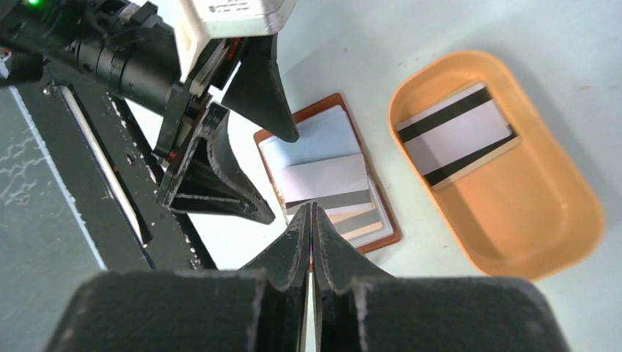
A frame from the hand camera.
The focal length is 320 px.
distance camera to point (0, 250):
17.0 inches.
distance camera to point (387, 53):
12.2 inches.
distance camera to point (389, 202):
12.2 inches.
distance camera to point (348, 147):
12.2 inches.
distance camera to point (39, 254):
16.4 inches.
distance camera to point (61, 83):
16.1 inches.
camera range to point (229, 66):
8.7 inches.
